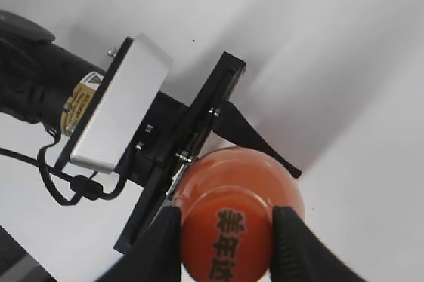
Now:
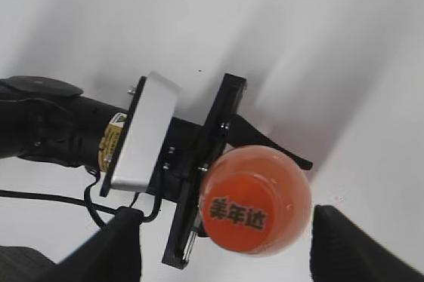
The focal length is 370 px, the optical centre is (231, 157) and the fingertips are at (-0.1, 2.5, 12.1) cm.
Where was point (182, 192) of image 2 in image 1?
[152, 177]
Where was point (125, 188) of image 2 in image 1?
[85, 166]
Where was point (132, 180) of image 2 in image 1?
[96, 160]
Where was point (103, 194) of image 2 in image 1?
[59, 166]
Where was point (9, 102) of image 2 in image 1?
out of view
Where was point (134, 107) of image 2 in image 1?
[111, 74]
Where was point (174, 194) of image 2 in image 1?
[143, 178]
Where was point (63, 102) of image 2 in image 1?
[28, 48]
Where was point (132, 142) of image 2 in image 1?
[104, 112]
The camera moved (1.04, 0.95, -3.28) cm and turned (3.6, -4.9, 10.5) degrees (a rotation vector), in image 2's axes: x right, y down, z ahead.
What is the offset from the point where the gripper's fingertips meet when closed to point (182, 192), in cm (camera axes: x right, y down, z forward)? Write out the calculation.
In image 1: (152, 177)
Lens distortion: small
Corrected for the turn = (152, 177) rotated by (-3.6, 4.9, -10.5) degrees = (191, 211)
Disparity in y = 211 - 192 = 19 px
Pixels from centre = 211 - 157 = 54 px
Depth = (focal length · move down - pixels from centre · move ahead) / disparity = (370 · 0.95 - 54 · (-3.28)) / 19 = (351.5 - (-177.12)) / 19 = 528.62 / 19 = 27.8 cm
Right of the camera = (x - centre x) · depth / focal length = (182 - 231) · 27.8 / 370 = -3.7 cm
Down from the camera = (y - centre y) · depth / focal length = (192 - 157) · 27.8 / 370 = 2.6 cm
Offset = (right, down, depth) - fingertips = (-3.7, 2.6, 27.8) - (-0.1, 2.5, 12.1) = (-3.6, 0.1, 15.7) cm
Between the fingers? no
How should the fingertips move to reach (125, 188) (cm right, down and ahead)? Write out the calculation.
In image 1: (85, 166)
Lens distortion: small
Corrected for the turn = (85, 166) rotated by (-3.6, 4.9, -10.5) degrees = (126, 212)
Disparity in y = 212 - 188 = 24 px
Pixels from centre = 212 - 157 = 55 px
Depth = (focal length · move down - pixels from centre · move ahead) / disparity = (370 · 0.95 - 55 · (-3.28)) / 24 = (351.5 - (-180.4)) / 24 = 531.9 / 24 = 22.2 cm
Right of the camera = (x - centre x) · depth / focal length = (125 - 231) · 22.2 / 370 = -6.4 cm
Down from the camera = (y - centre y) · depth / focal length = (188 - 157) · 22.2 / 370 = 1.9 cm
Offset = (right, down, depth) - fingertips = (-6.4, 1.9, 22.2) - (-0.1, 2.5, 12.1) = (-6.3, -0.6, 10.1) cm
Between the fingers? no
